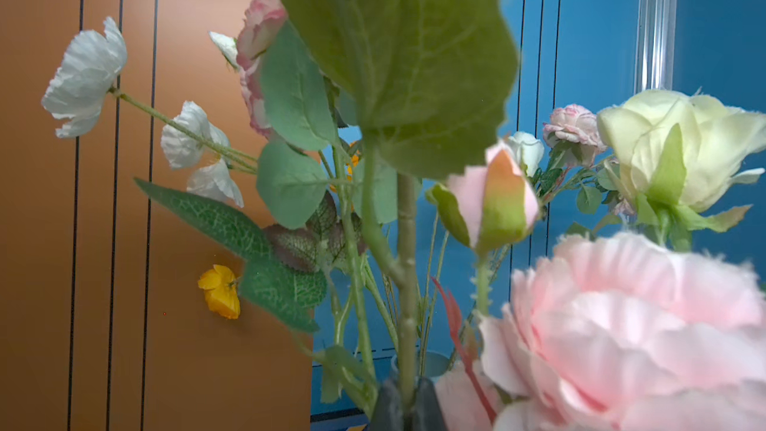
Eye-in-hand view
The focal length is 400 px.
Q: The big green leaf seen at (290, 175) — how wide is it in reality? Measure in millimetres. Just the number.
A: 26
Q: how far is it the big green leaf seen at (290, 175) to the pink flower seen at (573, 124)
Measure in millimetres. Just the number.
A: 406
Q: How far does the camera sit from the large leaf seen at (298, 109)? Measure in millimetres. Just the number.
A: 152
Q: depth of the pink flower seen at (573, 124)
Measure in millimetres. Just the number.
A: 471
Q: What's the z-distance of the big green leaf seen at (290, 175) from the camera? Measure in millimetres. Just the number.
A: 149
